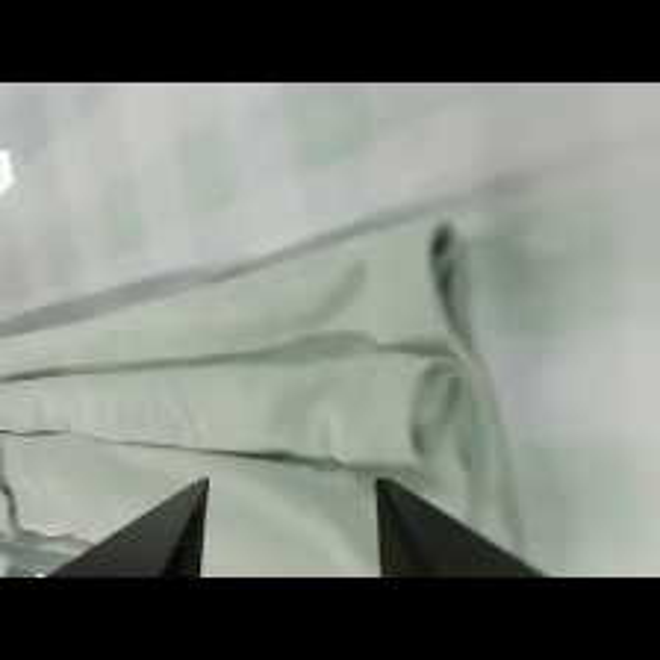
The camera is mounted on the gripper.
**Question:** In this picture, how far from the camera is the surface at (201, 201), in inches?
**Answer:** 13.0 inches.

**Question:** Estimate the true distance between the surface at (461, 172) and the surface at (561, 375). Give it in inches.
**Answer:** 3.0 inches.

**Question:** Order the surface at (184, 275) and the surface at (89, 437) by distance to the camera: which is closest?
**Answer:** The surface at (184, 275).

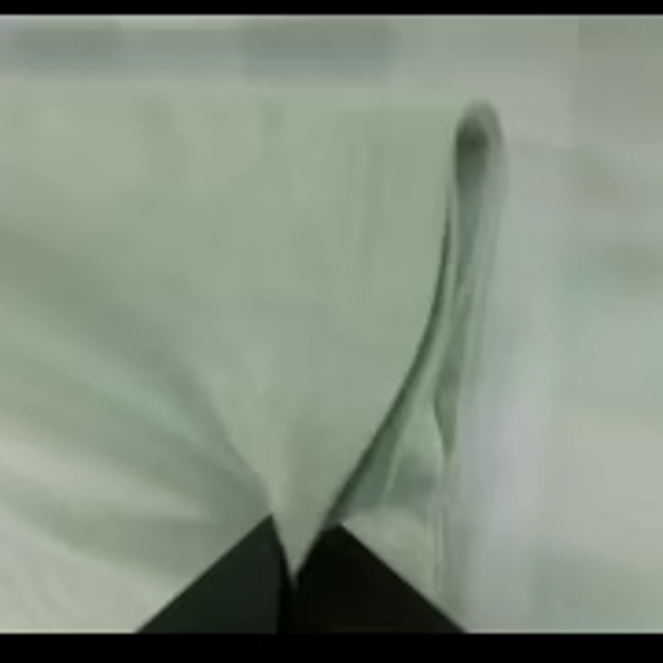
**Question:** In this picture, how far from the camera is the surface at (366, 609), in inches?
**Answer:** 5.4 inches.

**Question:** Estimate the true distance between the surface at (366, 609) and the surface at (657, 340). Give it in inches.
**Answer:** 3.7 inches.

